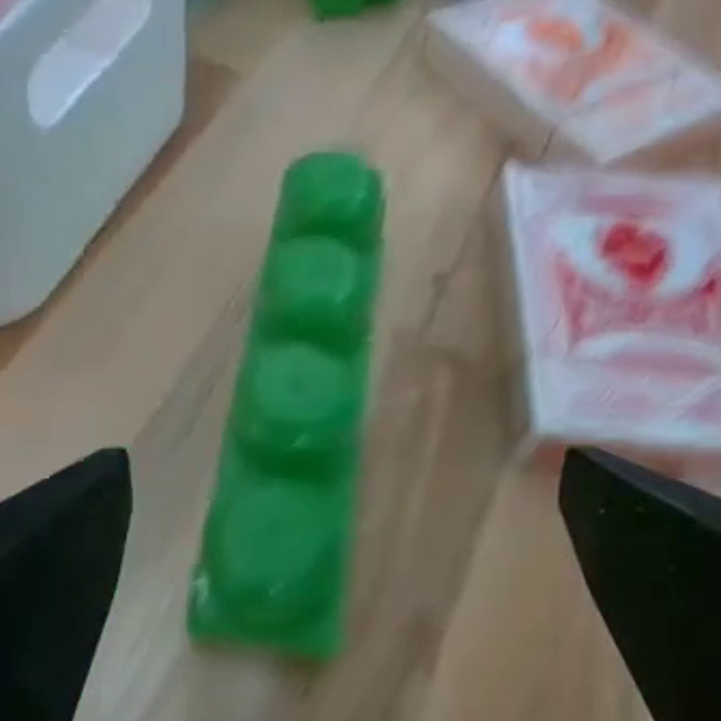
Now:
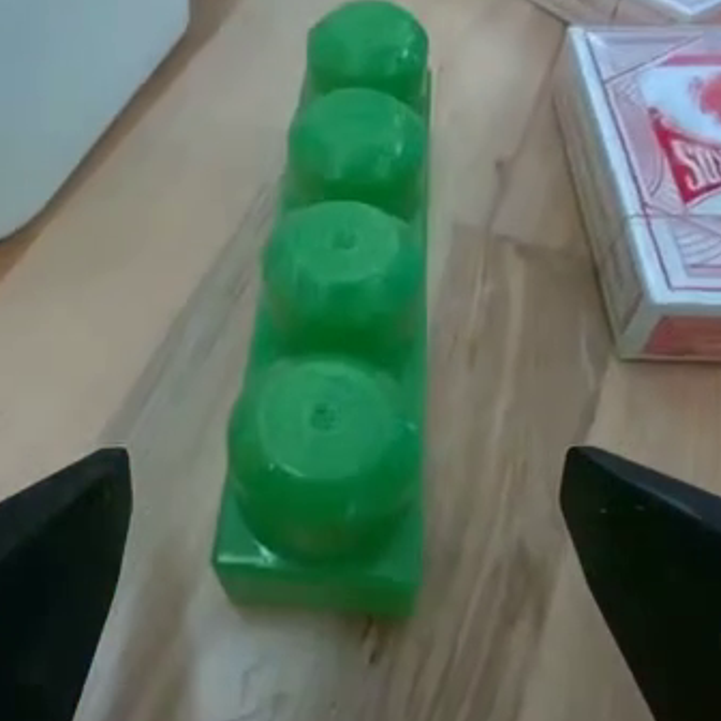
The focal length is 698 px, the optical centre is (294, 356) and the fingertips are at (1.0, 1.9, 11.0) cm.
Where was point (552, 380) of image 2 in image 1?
[458, 477]
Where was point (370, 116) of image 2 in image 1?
[327, 266]
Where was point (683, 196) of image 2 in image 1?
[573, 335]
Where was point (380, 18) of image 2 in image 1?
[342, 172]
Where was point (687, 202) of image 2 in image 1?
[576, 341]
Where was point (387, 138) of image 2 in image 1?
[339, 286]
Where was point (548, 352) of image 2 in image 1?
[458, 453]
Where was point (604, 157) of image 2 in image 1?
[516, 293]
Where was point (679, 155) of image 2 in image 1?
[575, 298]
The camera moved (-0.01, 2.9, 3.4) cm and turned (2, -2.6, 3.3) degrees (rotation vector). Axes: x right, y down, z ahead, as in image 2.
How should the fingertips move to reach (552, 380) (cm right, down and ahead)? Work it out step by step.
In image 1: (458, 477)
Lens distortion: small
With the camera's turn undone = (458, 477) rotated by (-2, 2.6, -3.3) degrees = (501, 493)
Shift in y = 493 - 380 = 113 px
Pixels from centre = 493 - 356 = 137 px
Depth = (focal length * move down - pixels from centre * move ahead) / shift = (698 * 2.9 - 137 * 3.4) / 113 = (2024.2 - 465.8) / 113 = 1558.4 / 113 = 13.8 cm
Right of the camera = (x - centre x) * depth / focal length = (552 - 294) * 13.8 / 698 = 5.1 cm
Down from the camera = (y - centre y) * depth / focal length = (380 - 356) * 13.8 / 698 = 0.5 cm
Offset = (right, down, depth) - fingertips = (5.1, 0.5, 13.8) - (1.0, 1.9, 11.0) = (4.1, -1.4, 2.8) cm
Between the fingers? no
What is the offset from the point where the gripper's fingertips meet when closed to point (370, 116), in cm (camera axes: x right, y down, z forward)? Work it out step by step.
In image 1: (327, 266)
Lens distortion: small
With the camera's turn undone = (327, 266) rotated by (-2, 2.6, -3.3) degrees = (354, 288)
Shift in y = 288 - 116 = 172 px
Pixels from centre = 288 - 356 = -68 px
Depth = (focal length * move down - pixels from centre * move ahead) / shift = (698 * 2.9 - (-68) * 3.4) / 172 = (2024.2 - (-231.2)) / 172 = 2255.4 / 172 = 13.1 cm
Right of the camera = (x - centre x) * depth / focal length = (370 - 294) * 13.1 / 698 = 1.4 cm
Down from the camera = (y - centre y) * depth / focal length = (116 - 356) * 13.1 / 698 = -4.5 cm
Offset = (right, down, depth) - fingertips = (1.4, -4.5, 13.1) - (1.0, 1.9, 11.0) = (0.4, -6.4, 2.1) cm
Between the fingers? no
